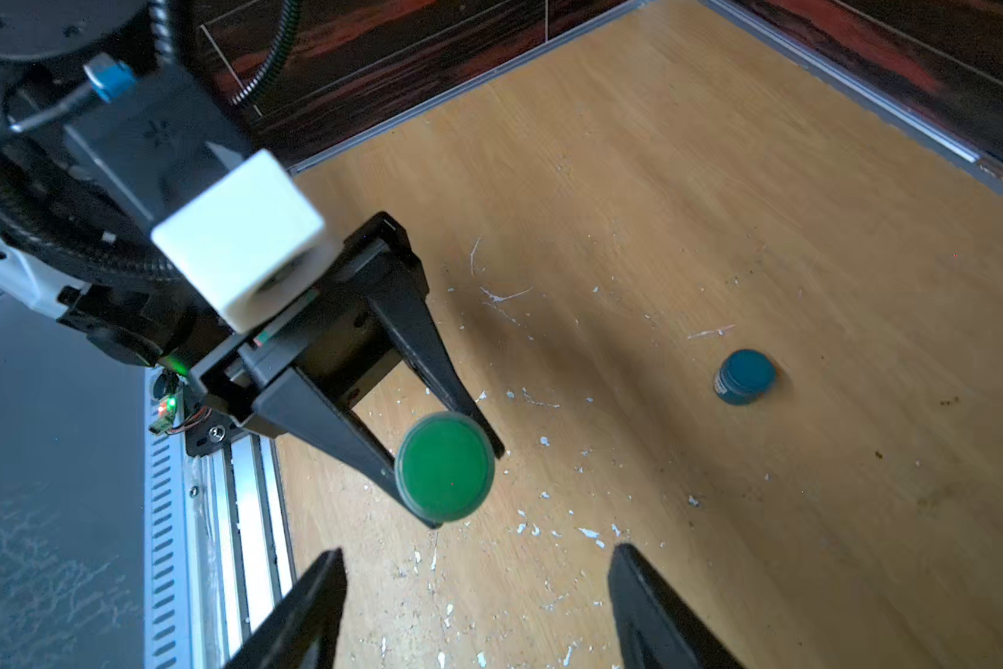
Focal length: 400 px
In camera-relative terms, what left/right, up/down and forward/back movement carries the green lid at (445,459) to the position of the small teal-blue jar at (747,375)? Use cm. Use signs: + is right and up and forward. Format: JSON
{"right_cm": 21.9, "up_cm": 1.2, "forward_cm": 17.2}
Is the green lid less wide than 6 cm? Format: JSON
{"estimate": true}
